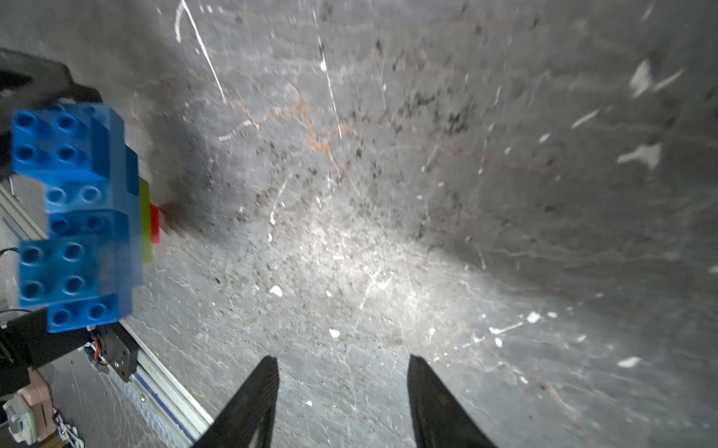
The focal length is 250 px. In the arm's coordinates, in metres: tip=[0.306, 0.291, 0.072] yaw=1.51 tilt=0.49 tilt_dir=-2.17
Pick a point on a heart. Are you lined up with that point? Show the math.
Heart: at (77, 201)
Where the gripper would land: (390, 295)
Gap right in the picture ≈ -0.154 m
Gap up in the picture ≈ 0.052 m
Picture right, in the arm's axes = (cos(yaw), sin(yaw)) = (cos(1.51), sin(1.51)) = (0.061, 0.998)
Picture up, in the arm's axes = (-sin(yaw), cos(yaw)) = (-0.998, 0.061)
Move = gap right · picture right + gap up · picture up = -0.154 · (0.061, 0.998) + 0.052 · (-0.998, 0.061) = (-0.061, -0.151) m
Goal = tip + move = (0.306, 0.291) + (-0.061, -0.151) = (0.245, 0.140) m
Distance to move = √((-0.061)² + (-0.151)²) = 0.163 m
Lined up (within 0.02 m)? 0.163 ≥ 0.02, so no
